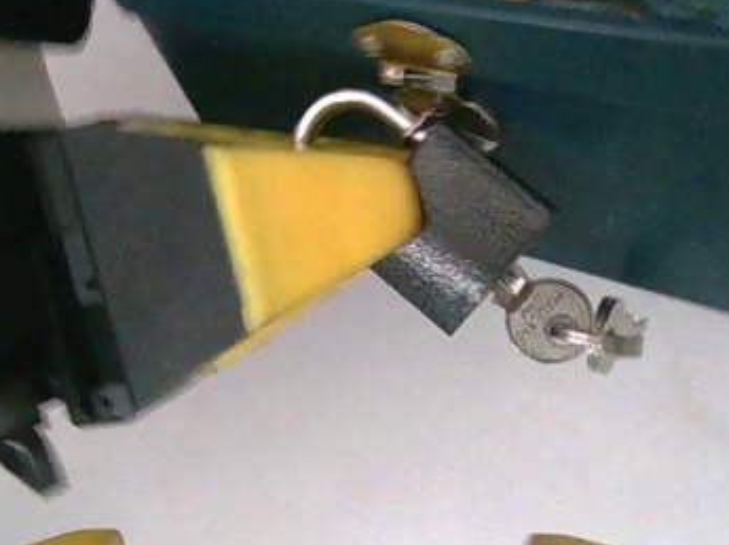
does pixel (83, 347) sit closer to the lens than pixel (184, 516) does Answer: Yes
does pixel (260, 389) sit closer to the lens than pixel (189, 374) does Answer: No
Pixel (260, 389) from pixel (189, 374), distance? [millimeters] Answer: 156 mm
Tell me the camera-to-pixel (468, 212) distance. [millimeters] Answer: 157 mm
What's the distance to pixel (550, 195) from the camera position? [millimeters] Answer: 166 mm
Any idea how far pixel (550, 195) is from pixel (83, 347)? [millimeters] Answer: 102 mm
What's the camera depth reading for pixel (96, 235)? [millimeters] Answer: 161 mm
